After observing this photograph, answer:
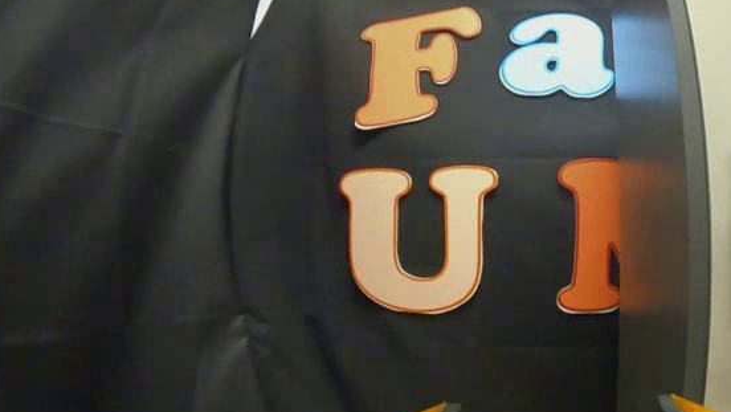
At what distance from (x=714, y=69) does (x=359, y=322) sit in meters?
0.799

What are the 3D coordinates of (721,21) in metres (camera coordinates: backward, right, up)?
(-0.221, 0.263, 0.182)

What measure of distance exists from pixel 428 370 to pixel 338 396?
0.260 m

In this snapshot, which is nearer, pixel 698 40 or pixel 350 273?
pixel 698 40

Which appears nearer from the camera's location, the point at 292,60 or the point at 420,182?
the point at 420,182

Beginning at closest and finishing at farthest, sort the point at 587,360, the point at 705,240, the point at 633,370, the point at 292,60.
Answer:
the point at 705,240 < the point at 633,370 < the point at 587,360 < the point at 292,60

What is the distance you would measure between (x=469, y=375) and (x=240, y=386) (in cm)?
50.4

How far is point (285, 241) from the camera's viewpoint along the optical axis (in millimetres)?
942

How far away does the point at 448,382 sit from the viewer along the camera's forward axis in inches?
29.45

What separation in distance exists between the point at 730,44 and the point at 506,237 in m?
0.549

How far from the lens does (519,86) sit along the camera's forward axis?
764mm

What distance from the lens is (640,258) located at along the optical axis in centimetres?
38.7

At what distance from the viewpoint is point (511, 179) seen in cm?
73.1

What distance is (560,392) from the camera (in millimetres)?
635

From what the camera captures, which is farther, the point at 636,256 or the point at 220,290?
the point at 220,290

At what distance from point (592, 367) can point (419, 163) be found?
1.792ft

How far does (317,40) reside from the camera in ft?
3.281

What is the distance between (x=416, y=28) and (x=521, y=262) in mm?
620

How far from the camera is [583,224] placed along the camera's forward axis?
25.61 inches

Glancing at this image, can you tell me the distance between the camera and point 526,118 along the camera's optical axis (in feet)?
2.438

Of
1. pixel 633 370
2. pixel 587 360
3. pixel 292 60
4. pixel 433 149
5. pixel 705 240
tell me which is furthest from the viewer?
pixel 292 60

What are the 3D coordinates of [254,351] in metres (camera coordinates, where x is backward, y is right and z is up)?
(-0.892, -0.277, -0.349)

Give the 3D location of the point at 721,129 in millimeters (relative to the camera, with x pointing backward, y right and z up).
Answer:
(-216, 244, 68)
